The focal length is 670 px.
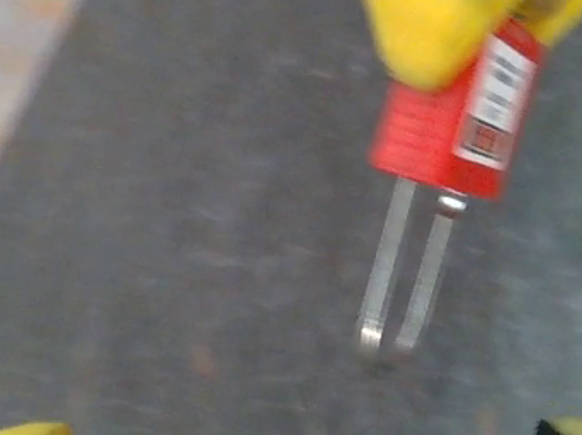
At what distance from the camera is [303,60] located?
1.473 ft

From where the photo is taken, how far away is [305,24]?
46.3 cm

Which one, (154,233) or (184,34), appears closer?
(154,233)

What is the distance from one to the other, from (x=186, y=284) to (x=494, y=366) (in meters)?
0.20

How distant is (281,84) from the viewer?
17.75 inches

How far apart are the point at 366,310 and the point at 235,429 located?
0.10m

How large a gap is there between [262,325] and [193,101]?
7.75 inches

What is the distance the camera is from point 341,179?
15.35 inches

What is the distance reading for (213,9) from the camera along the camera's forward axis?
53.0 cm

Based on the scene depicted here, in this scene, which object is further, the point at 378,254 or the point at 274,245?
the point at 274,245

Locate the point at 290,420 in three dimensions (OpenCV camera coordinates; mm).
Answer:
(0, 104, 343)

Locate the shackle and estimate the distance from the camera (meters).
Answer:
(407,284), 0.340 meters

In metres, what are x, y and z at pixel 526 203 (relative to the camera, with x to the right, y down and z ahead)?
(0.114, -0.007, 0.323)

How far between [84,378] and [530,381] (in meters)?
0.28

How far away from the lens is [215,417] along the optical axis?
369 millimetres

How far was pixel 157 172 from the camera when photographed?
0.48 m

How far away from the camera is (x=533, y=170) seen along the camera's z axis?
0.33 meters
